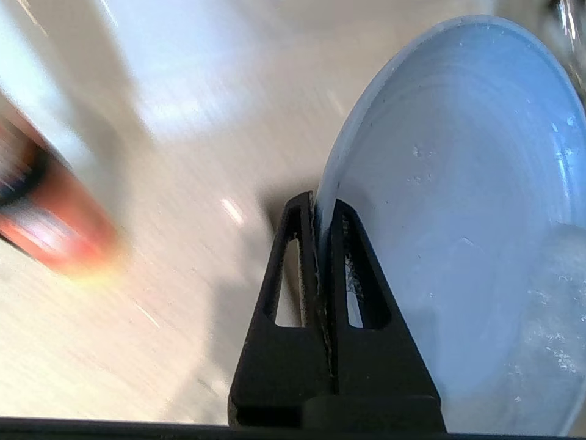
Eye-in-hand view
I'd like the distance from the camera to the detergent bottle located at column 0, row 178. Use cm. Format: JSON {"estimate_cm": 18.8}
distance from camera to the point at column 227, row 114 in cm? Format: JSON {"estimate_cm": 37.3}
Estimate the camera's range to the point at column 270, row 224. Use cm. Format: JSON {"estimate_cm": 32.0}
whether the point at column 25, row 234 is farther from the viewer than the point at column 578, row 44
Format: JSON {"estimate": false}
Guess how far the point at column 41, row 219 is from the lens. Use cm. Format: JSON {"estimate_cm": 21.9}
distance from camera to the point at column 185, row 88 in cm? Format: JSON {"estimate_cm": 34.4}
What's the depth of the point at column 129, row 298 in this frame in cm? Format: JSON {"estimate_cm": 28.7}
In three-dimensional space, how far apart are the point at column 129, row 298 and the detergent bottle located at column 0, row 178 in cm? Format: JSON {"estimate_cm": 12.9}
